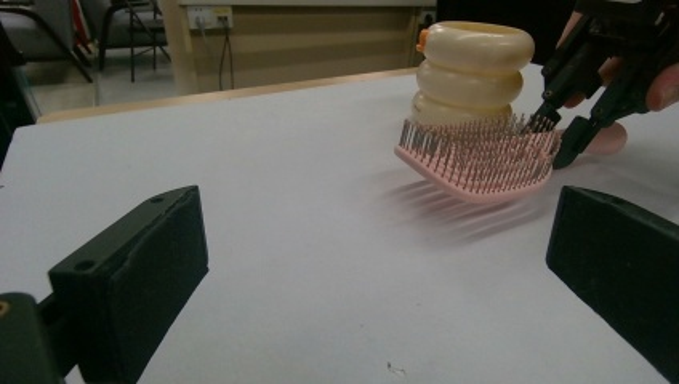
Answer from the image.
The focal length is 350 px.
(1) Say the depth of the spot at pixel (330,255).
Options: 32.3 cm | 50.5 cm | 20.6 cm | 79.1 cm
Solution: 20.6 cm
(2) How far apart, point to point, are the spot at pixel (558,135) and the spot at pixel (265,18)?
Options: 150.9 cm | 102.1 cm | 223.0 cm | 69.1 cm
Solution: 150.9 cm
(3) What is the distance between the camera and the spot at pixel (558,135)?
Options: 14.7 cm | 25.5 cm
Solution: 25.5 cm
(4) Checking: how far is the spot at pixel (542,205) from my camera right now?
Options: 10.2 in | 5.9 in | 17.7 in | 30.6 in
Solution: 10.2 in
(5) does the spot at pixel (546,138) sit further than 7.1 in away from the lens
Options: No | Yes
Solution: Yes
